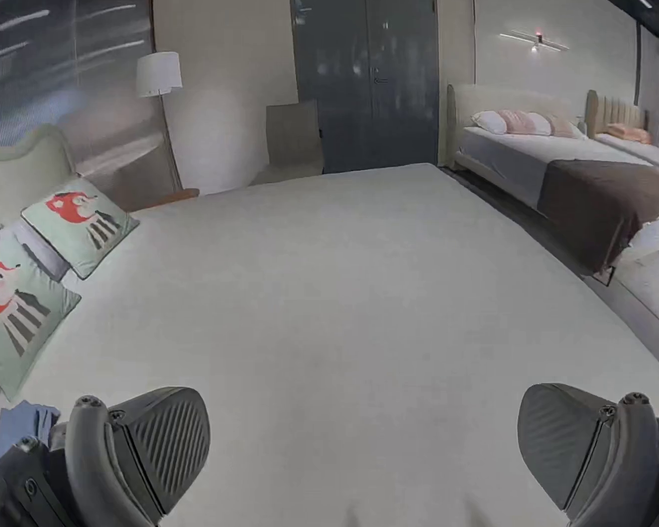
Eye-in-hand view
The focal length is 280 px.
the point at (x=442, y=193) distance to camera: 38.9 in
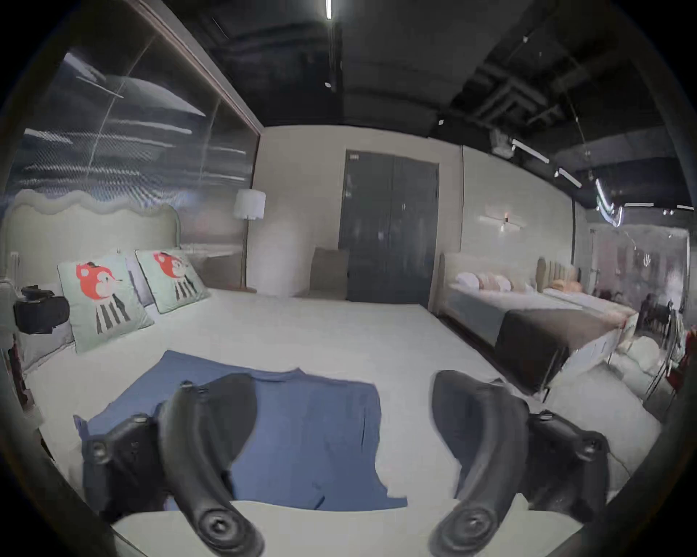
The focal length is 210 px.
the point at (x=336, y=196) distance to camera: 109.7 in
